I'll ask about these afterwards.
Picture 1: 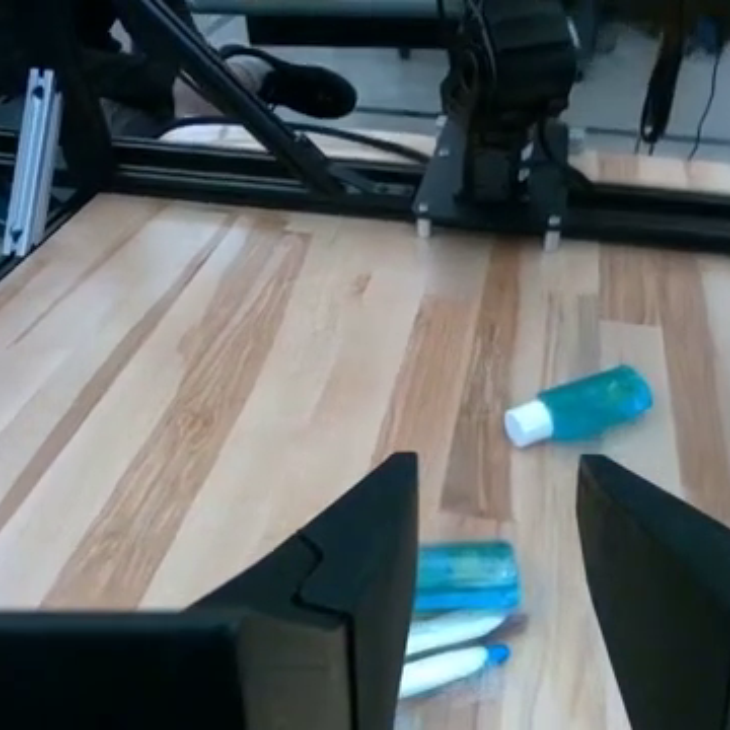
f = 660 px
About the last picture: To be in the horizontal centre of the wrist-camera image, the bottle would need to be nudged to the left.
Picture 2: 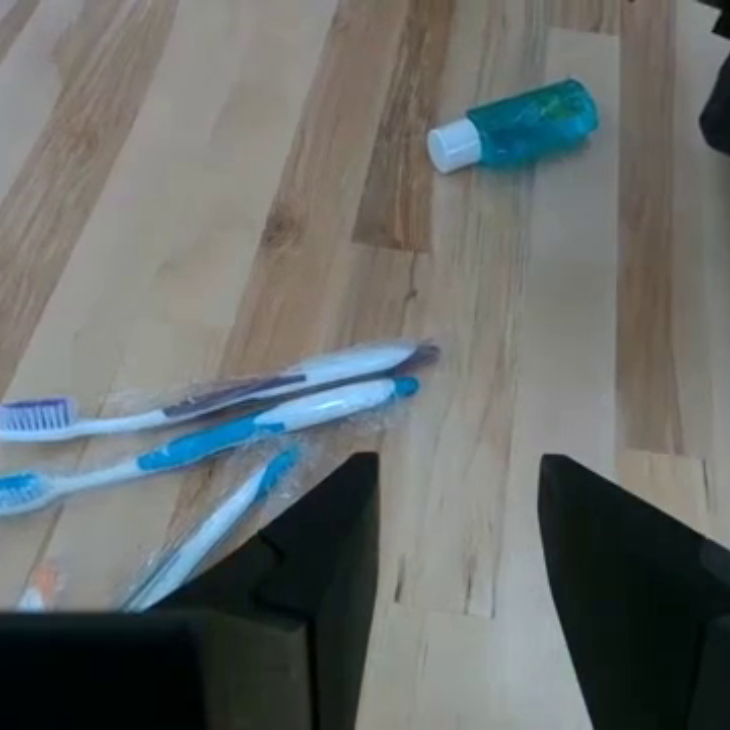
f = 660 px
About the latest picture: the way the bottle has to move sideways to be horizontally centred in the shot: left.
